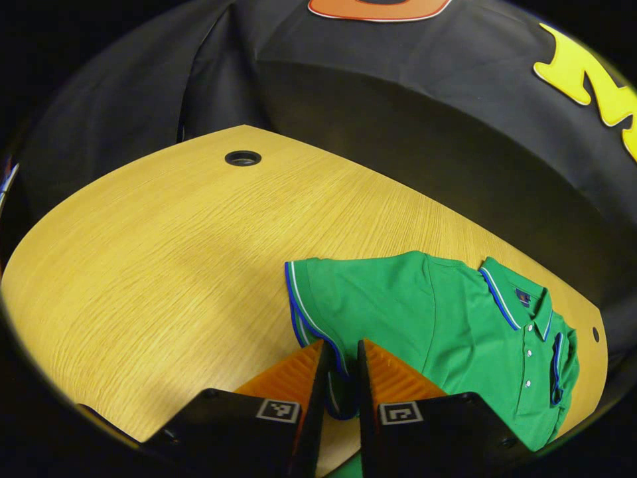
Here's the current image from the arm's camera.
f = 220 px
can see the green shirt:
Yes.
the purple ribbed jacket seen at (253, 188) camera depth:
No purple ribbed jacket in view.
